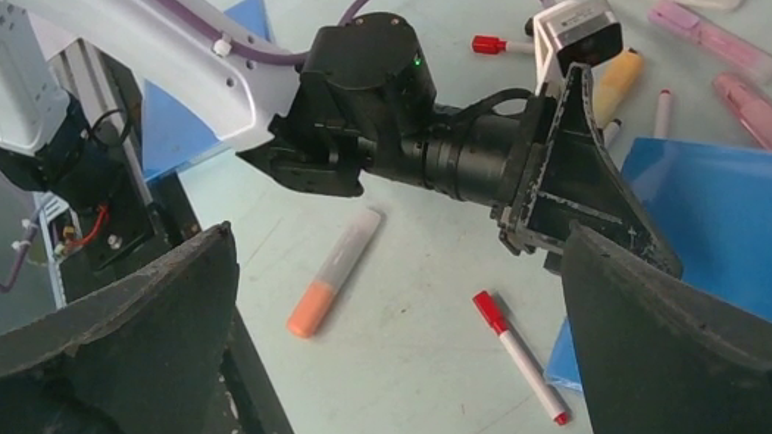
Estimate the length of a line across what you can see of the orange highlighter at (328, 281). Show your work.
Real span ≈ 11.9 cm
Opposite edges: (297, 334), (371, 209)
Span in the image = √((371 - 297)² + (334 - 209)²) = 145 px
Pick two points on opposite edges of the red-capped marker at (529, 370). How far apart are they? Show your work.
Real span ≈ 10.4 cm
Opposite edges: (478, 293), (565, 424)
Span in the image = √((565 - 478)² + (424 - 293)²) = 157 px
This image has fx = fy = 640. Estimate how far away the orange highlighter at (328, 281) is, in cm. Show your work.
Depth = focal length · real span / span in the image = 640 · 11.9 / 145 = 52.5 cm
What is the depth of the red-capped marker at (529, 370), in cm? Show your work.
Depth = focal length · real span / span in the image = 640 · 10.4 / 157 = 42.4 cm
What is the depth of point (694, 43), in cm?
52.6
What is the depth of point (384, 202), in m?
0.552
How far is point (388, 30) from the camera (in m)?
0.348
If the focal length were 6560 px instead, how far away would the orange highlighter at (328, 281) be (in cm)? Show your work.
Depth = focal length · real span / span in the image = 6560 · 11.9 / 145 = 538.4 cm
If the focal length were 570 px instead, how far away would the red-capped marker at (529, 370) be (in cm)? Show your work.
Depth = focal length · real span / span in the image = 570 · 10.4 / 157 = 37.8 cm
